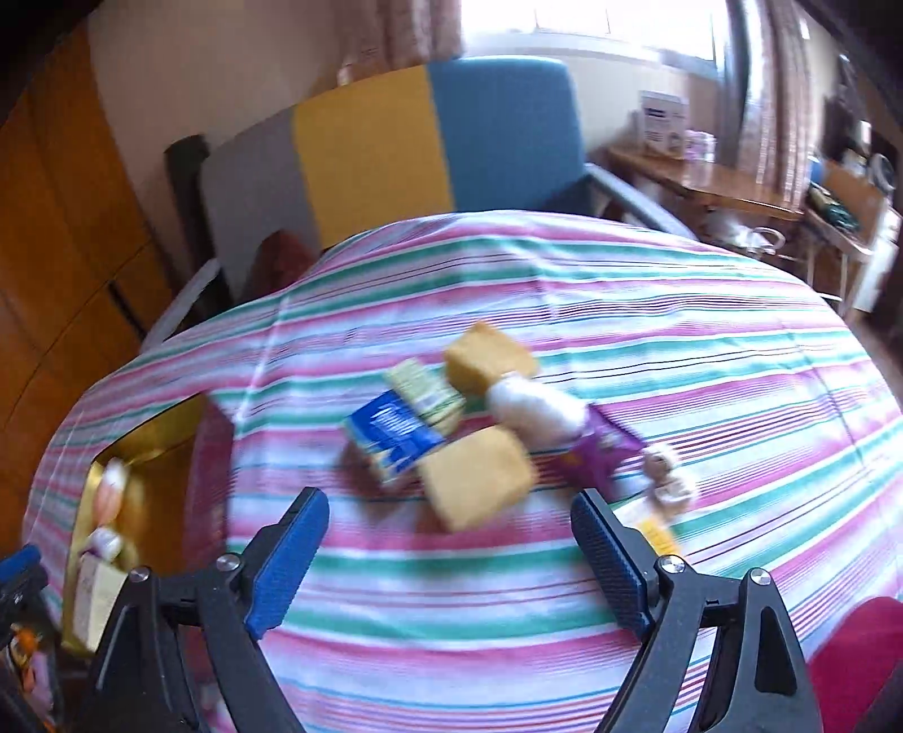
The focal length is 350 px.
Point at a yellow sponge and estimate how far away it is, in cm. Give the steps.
Location: (484, 472)
Edge pixels: (430, 502), (525, 450)
Apparent span = sqrt((525 - 430)^2 + (502 - 450)^2) = 108 px
True span ≈ 7.1 cm
Depth = focal length * true span / apparent span = 350 * 7.1 / 108 = 23.0 cm
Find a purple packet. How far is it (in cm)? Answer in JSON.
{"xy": [606, 444], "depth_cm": 21.4}
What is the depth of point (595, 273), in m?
0.393
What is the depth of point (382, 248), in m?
0.425
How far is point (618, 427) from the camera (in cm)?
22.3
